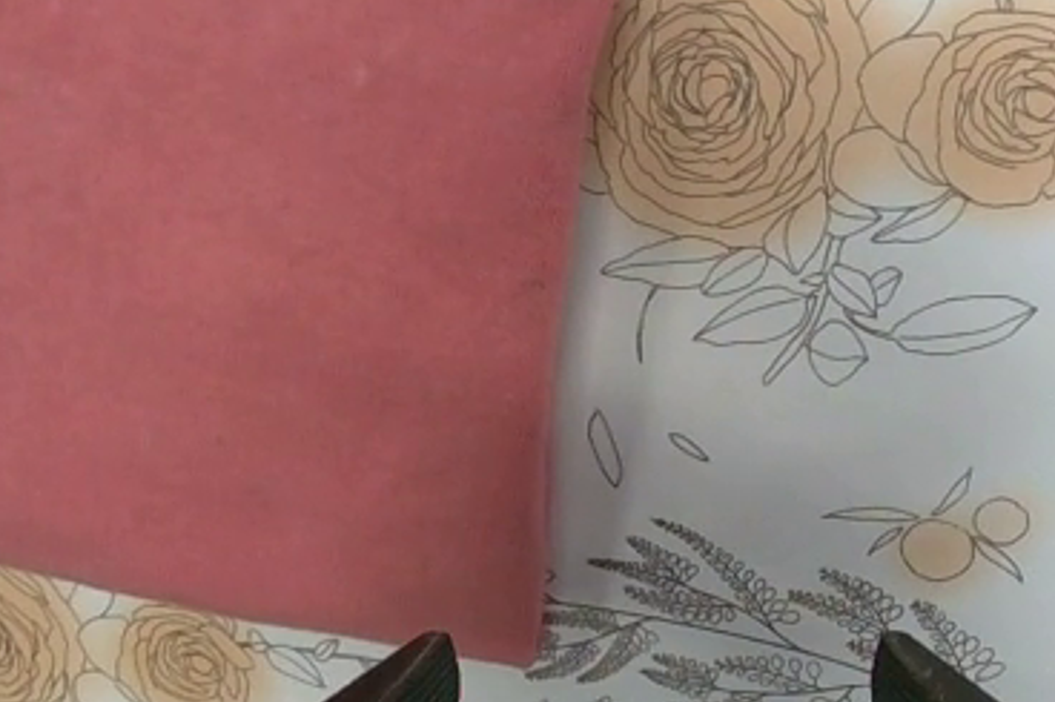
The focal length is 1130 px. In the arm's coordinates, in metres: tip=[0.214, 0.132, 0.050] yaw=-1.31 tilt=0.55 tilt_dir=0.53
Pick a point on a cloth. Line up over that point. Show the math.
Cloth: pixel (170, 127)
Going straight down, the gripper lands at: (703, 549)
Gap right in the image: about -0.072 m
Gap up in the image: about 0.067 m
Image right, in the arm's axes = (cos(yaw), sin(yaw)) = (cos(-1.31), sin(-1.31)) = (0.258, -0.966)
Image up, in the arm's axes = (-sin(yaw), cos(yaw)) = (0.966, 0.258)
Move = gap right * image right + gap up * image up = -0.072 * (0.258, -0.966) + 0.067 * (0.966, 0.258) = (0.046, 0.087) m
New position = tip + move = (0.214, 0.132) + (0.046, 0.087) = (0.260, 0.219) m
Distance to move = sqrt(0.046^2 + 0.087^2) = 0.098 m
Already lined up (within 0.02 m)? 0.098 >= 0.02, so no
